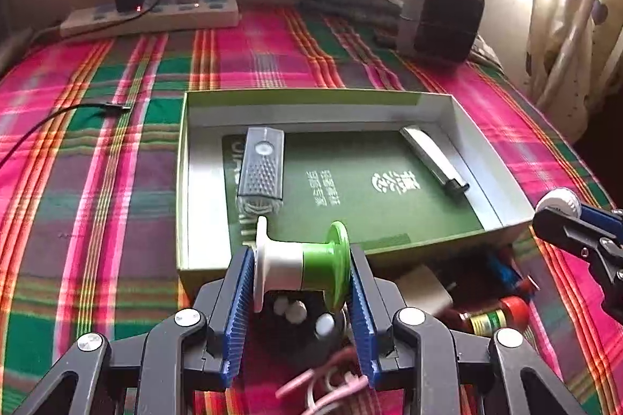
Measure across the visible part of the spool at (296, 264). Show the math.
Physical size ≈ 2.9 cm
Endpoints: (255, 263), (349, 267)
Size in pixels = √((349 − 255)² + (267 − 263)²) = 94 px
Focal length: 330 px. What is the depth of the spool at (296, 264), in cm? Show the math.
Distance from the camera = focal length × physical size ÷ size in pixels = 330 × 2.9 ÷ 94 = 10.2 cm
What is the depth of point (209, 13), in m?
0.392
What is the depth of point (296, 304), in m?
0.146
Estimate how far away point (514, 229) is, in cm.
19.3
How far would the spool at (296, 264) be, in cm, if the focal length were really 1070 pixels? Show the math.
Distance from the camera = focal length × physical size ÷ size in pixels = 1070 × 2.9 ÷ 94 = 33.0 cm
